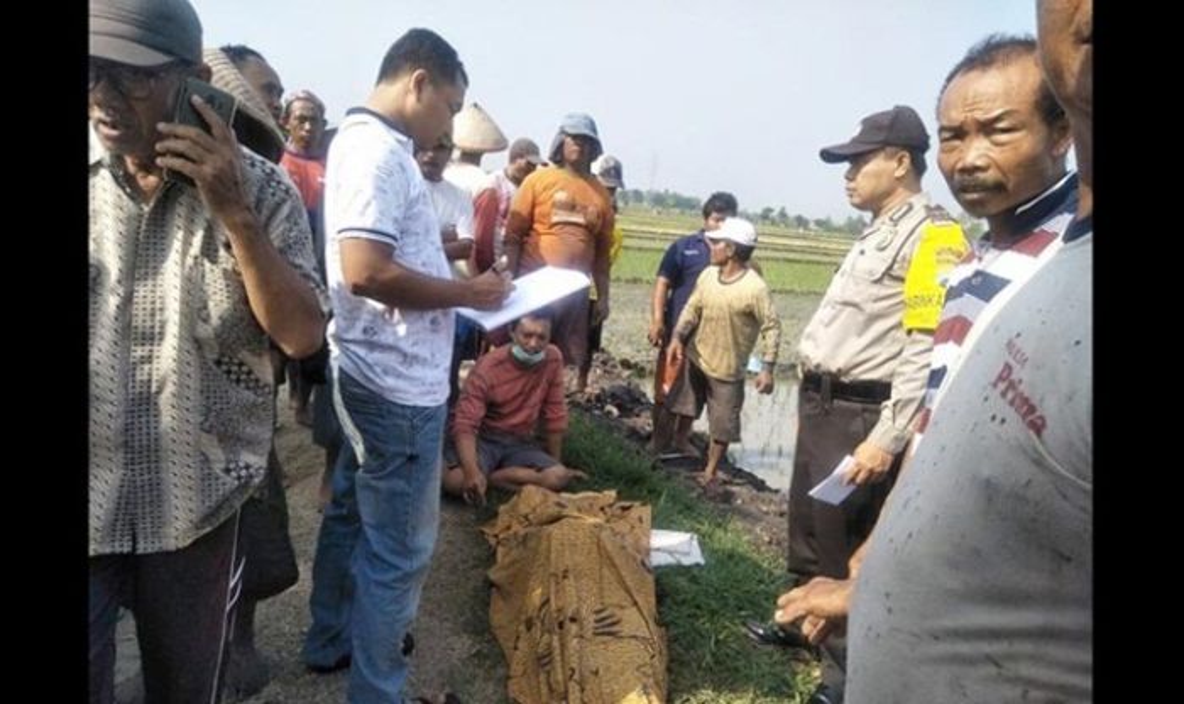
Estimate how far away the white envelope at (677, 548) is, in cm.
421.5
